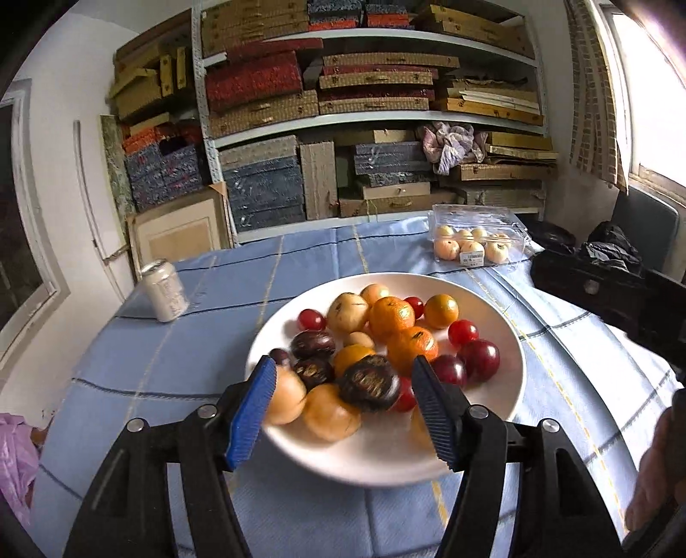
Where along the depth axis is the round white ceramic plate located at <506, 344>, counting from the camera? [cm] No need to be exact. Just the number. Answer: 22
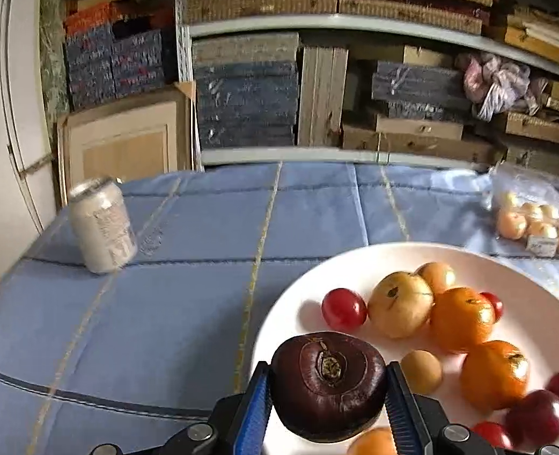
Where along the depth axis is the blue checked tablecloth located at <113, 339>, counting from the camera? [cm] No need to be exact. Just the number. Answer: 24
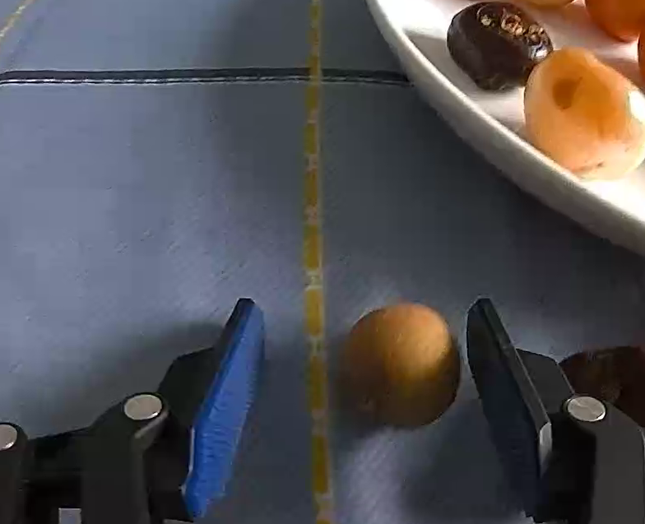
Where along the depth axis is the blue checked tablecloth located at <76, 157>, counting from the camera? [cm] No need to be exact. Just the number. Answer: 16
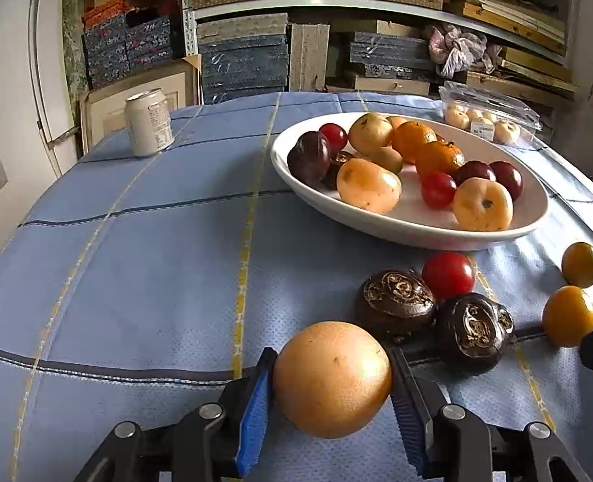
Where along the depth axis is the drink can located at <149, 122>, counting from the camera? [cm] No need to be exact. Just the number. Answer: 35
